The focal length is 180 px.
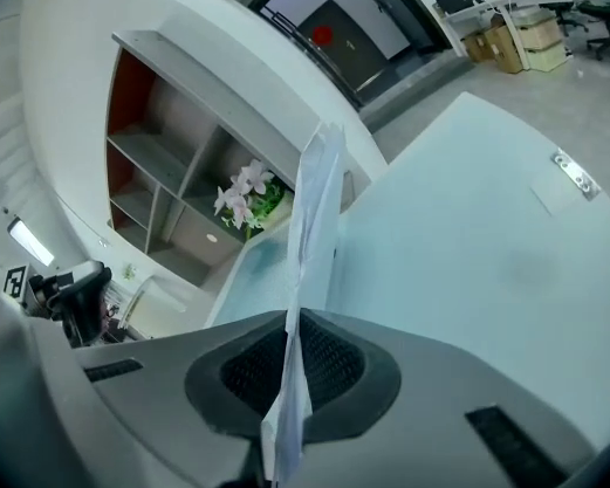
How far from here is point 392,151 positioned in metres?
1.65

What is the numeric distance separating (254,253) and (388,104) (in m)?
2.82

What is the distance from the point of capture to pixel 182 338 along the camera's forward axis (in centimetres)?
6.6

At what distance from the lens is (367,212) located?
248 millimetres

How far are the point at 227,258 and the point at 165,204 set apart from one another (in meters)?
0.36

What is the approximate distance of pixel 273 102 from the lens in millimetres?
309

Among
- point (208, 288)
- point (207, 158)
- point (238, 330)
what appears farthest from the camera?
point (208, 288)

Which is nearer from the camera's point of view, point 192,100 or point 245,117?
point 192,100

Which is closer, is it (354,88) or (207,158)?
(207,158)

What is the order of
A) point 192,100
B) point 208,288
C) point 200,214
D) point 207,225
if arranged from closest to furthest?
point 192,100, point 200,214, point 207,225, point 208,288

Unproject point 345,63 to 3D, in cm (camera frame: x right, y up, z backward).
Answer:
(70.1, 294.3, -201.9)

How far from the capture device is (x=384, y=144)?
1.82 metres

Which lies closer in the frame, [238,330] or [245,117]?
[238,330]

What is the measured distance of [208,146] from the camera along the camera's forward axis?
0.29 metres

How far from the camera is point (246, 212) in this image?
333mm

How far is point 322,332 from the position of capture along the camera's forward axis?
90 mm

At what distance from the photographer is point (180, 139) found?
0.39 m

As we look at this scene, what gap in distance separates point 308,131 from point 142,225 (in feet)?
2.22

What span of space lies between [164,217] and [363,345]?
85.9cm

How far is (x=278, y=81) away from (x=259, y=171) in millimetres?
200

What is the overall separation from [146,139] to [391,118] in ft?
9.15

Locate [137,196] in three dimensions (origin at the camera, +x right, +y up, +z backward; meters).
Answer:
(-0.670, 0.175, -0.528)

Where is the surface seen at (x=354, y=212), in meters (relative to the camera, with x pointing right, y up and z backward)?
(0.079, 0.050, -0.275)
